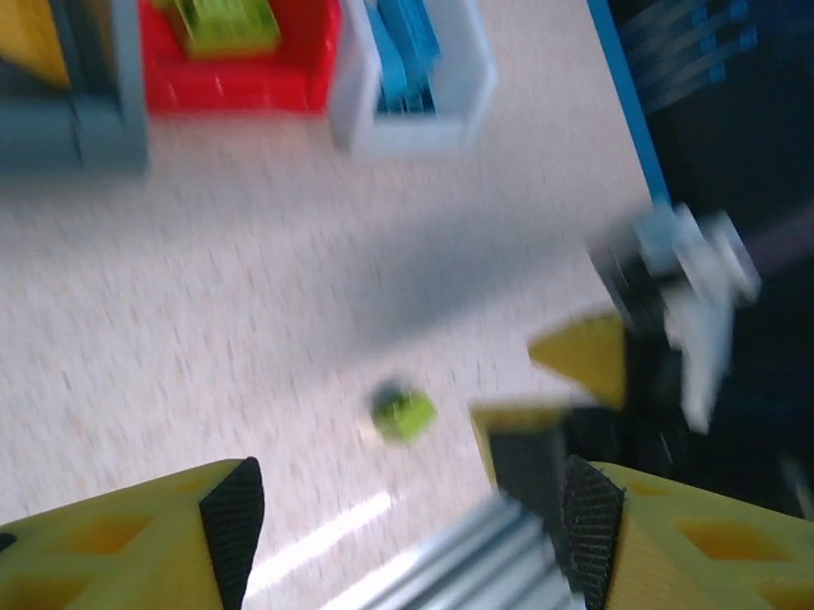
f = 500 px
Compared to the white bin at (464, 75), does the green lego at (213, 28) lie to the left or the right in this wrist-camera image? left
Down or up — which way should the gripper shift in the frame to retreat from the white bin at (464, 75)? down
